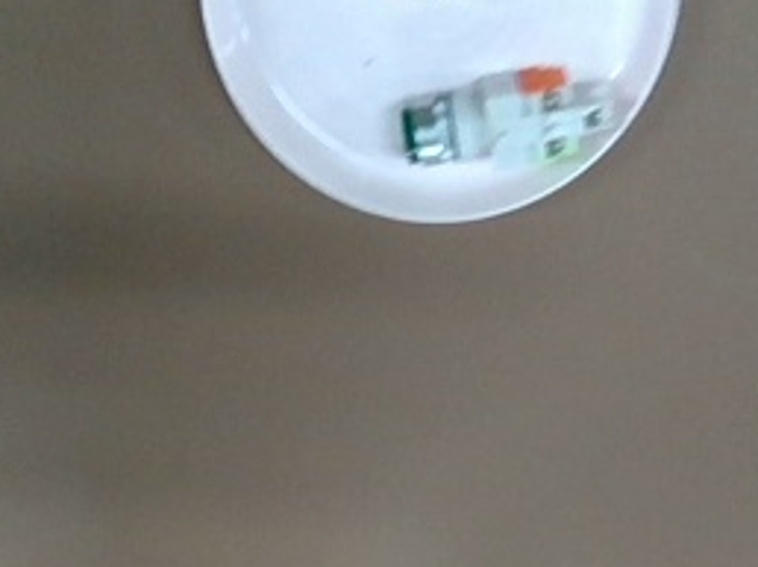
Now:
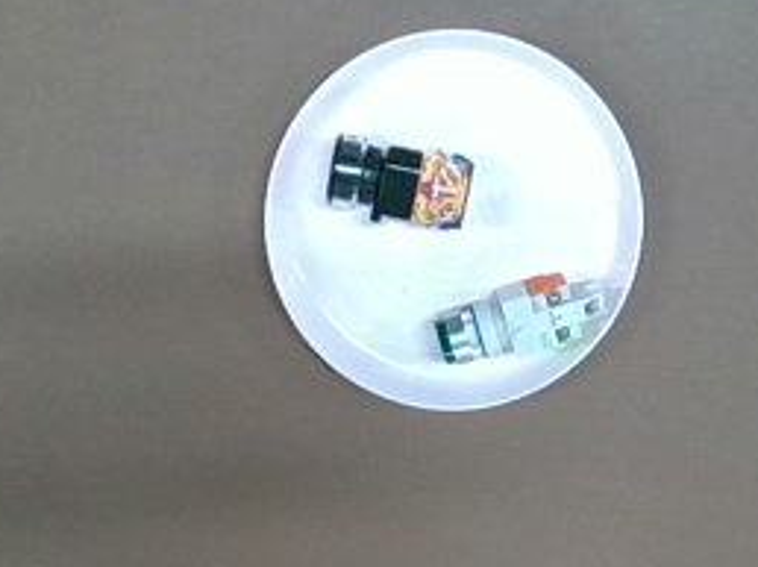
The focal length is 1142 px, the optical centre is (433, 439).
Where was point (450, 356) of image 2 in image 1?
[415, 155]
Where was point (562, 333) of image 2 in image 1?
[554, 145]
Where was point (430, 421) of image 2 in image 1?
[382, 229]
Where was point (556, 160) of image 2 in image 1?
out of view
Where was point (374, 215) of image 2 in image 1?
out of view
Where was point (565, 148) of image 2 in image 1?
out of view
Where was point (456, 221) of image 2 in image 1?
out of view
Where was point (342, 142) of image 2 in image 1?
out of view
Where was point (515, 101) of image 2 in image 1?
out of view
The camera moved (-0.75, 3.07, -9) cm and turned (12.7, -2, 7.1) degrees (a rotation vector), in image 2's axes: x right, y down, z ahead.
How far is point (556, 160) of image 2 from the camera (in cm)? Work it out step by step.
Same point in image 1: out of view, so can't triangulate
Depth: about 55.6 cm
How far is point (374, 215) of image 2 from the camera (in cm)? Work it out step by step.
Same point in image 1: out of view, so can't triangulate
Depth: about 54.4 cm
